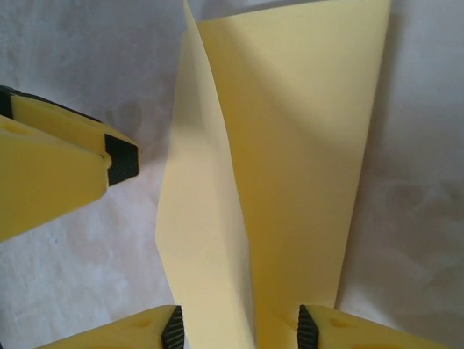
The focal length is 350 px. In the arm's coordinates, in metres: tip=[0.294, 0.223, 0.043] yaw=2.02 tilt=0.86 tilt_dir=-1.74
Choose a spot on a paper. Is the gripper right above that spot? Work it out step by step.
Paper: at (292, 153)
Spot straight below the gripper: (306, 296)
Error right in the picture ≈ -0.004 m
Error up in the picture ≈ 0.049 m
Picture right, in the arm's axes = (cos(yaw), sin(yaw)) = (cos(2.02), sin(2.02)) = (-0.434, 0.901)
Picture up, in the arm's axes = (-sin(yaw), cos(yaw)) = (-0.901, -0.434)
Move = error right × picture right + error up × picture up = -0.004 × (-0.434, 0.901) + 0.049 × (-0.901, -0.434) = (-0.042, -0.025) m
Goal = tip + move = (0.294, 0.223) + (-0.042, -0.025) = (0.252, 0.198) m
Distance to move = √((-0.042)² + (-0.025)²) = 0.049 m
Lined up (within 0.02 m)? 0.049 ≥ 0.02, so no
